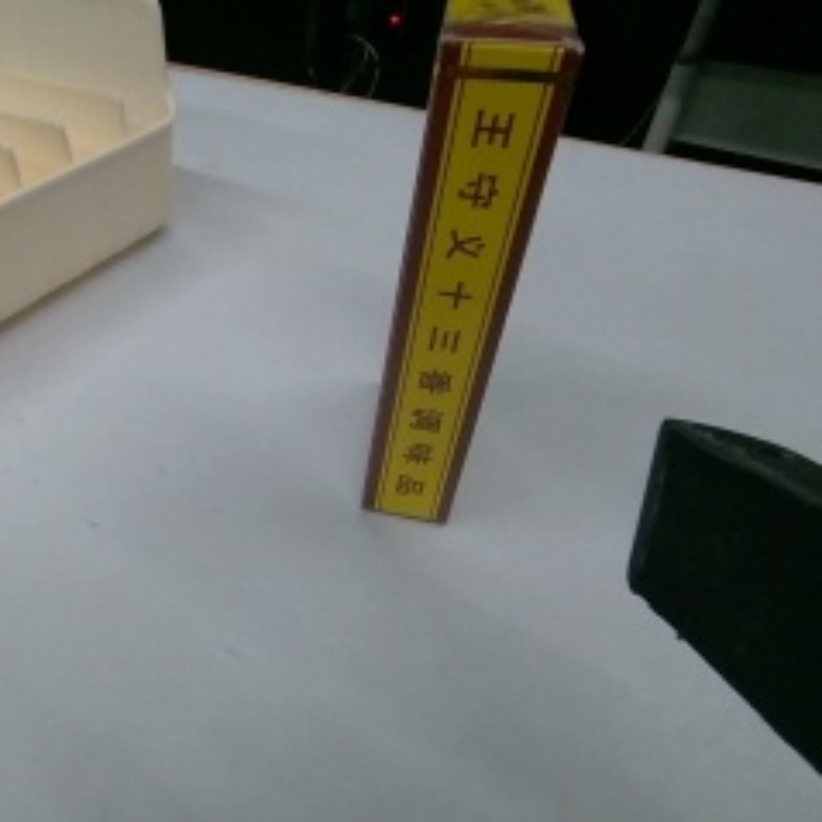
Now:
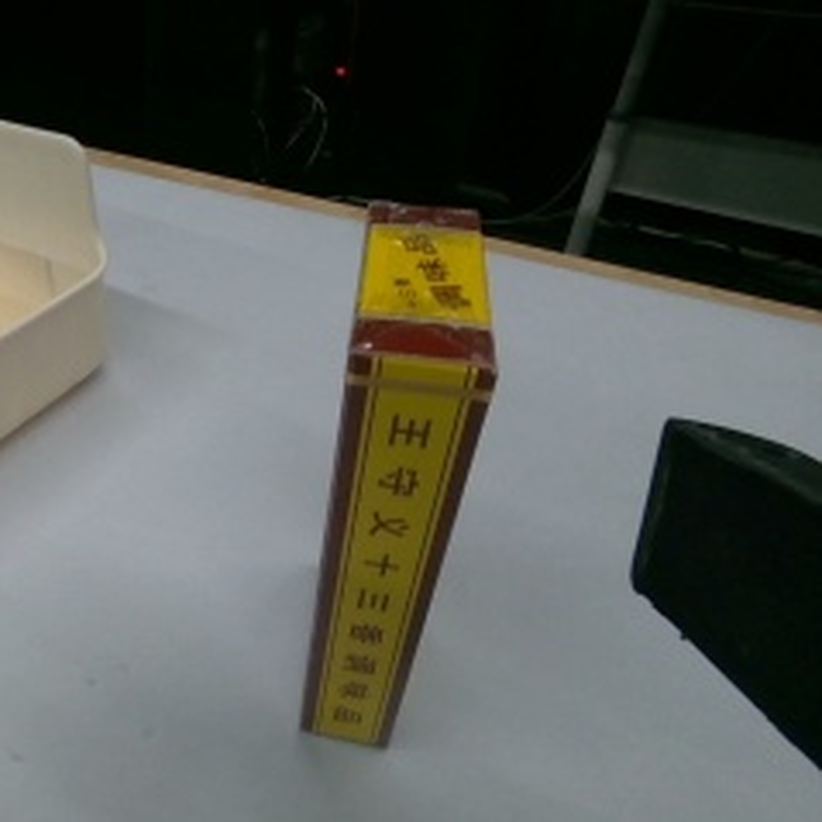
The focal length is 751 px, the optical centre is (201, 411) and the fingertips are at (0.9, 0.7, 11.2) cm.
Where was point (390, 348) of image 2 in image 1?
[479, 36]
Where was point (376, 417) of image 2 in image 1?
[461, 114]
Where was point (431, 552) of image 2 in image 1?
[504, 278]
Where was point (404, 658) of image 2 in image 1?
[469, 410]
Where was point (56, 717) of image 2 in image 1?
[130, 495]
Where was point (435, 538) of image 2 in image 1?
[508, 261]
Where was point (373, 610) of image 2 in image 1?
[443, 352]
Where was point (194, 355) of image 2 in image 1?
[257, 220]
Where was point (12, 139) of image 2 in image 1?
out of view
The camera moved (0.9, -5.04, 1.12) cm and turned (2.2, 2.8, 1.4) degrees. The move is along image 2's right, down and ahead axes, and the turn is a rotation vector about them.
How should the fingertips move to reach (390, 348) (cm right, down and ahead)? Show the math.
Same point in image 1: (479, 36)
Lens distortion: small
Without the rotation = (479, 36) rotated by (-2.2, -2.8, -1.4) degrees = (425, 71)
Parallax in y = 71 − 348 = -277 px
Pixels from centre = 71 − 411 = -340 px
Depth = (focal length × move down − pixels from centre × move ahead) ÷ parallax = (751 × (-5.04) − (-340) × 1.12) ÷ (-277) = (-3785.04 − (-380.8)) ÷ (-277) = -3404.24 ÷ (-277) = 12.3 cm
Right of the camera = (x − centre x) × depth ÷ focal length = (390 − 201) × 12.3 ÷ 751 = 3.1 cm
Down from the camera = (y − centre y) × depth ÷ focal length = (348 − 411) × 12.3 ÷ 751 = -1.0 cm
Offset = (right, down, depth) − fingertips = (3.1, -1.0, 12.3) − (0.9, 0.7, 11.2) = (2.2, -1.7, 1.1) cm
Between the fingers? no
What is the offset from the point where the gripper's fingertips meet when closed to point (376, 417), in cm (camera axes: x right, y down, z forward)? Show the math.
Same point in image 1: (461, 114)
Lens distortion: small
Without the rotation = (461, 114) rotated by (-2.2, -2.8, -1.4) degrees = (410, 145)
Parallax in y = 145 − 417 = -272 px
Pixels from centre = 145 − 411 = -266 px
Depth = (focal length × move down − pixels from centre × move ahead) ÷ parallax = (751 × (-5.04) − (-266) × 1.12) ÷ (-272) = (-3785.04 − (-297.92)) ÷ (-272) = -3487.12 ÷ (-272) = 12.8 cm
Right of the camera = (x − centre x) × depth ÷ focal length = (376 − 201) × 12.8 ÷ 751 = 3.0 cm
Down from the camera = (y − centre y) × depth ÷ focal length = (417 − 411) × 12.8 ÷ 751 = 0.1 cm
Offset = (right, down, depth) − fingertips = (3.0, 0.1, 12.8) − (0.9, 0.7, 11.2) = (2.1, -0.6, 1.6) cm
Between the fingers? no
